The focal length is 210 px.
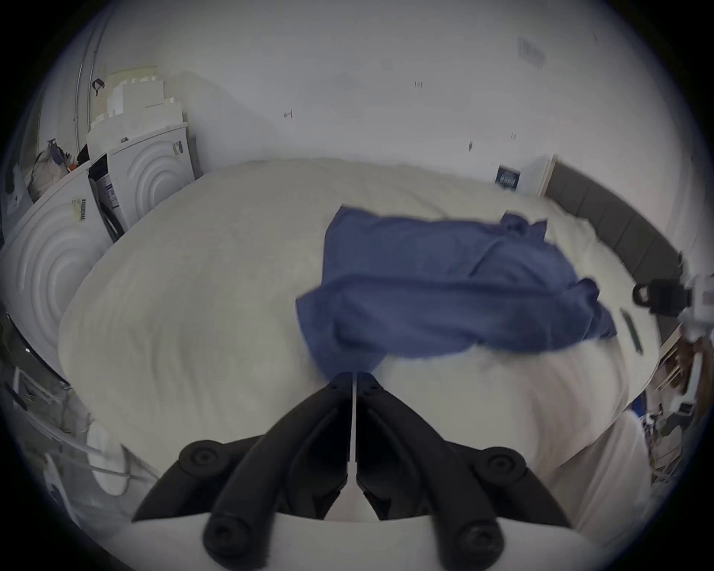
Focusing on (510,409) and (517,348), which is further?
(517,348)

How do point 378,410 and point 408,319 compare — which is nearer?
point 378,410

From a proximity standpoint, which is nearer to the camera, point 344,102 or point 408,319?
point 408,319

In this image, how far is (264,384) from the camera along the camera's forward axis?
0.611ft

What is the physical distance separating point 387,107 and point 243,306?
3.614 feet

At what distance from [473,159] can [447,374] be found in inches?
48.39

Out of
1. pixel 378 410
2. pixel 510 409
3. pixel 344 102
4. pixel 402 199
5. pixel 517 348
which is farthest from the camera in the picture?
pixel 344 102

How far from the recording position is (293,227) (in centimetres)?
39.9

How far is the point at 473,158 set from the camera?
93.1cm

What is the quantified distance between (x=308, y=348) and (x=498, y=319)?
0.820 feet

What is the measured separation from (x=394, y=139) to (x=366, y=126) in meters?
0.161

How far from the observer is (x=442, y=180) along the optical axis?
2.505 feet

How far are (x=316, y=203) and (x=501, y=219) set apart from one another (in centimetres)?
50.8

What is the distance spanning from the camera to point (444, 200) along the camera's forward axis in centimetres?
57.1

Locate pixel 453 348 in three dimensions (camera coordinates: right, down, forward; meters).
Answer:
(0.109, 0.070, 0.217)

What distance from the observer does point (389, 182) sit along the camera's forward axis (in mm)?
653

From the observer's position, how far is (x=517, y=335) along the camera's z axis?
0.231m

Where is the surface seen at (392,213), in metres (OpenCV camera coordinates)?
(0.082, -0.168, 0.464)

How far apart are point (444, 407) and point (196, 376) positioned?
270 millimetres

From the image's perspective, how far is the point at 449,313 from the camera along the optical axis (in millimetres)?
239

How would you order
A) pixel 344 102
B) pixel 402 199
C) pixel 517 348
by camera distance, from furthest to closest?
pixel 344 102 > pixel 402 199 > pixel 517 348

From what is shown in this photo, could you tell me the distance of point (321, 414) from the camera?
6.9 cm

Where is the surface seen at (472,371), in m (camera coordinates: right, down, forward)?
(0.132, 0.098, 0.206)
